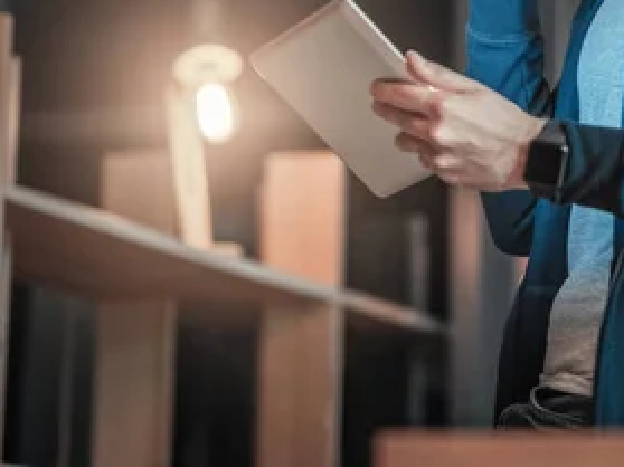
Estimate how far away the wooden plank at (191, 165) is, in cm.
362.3
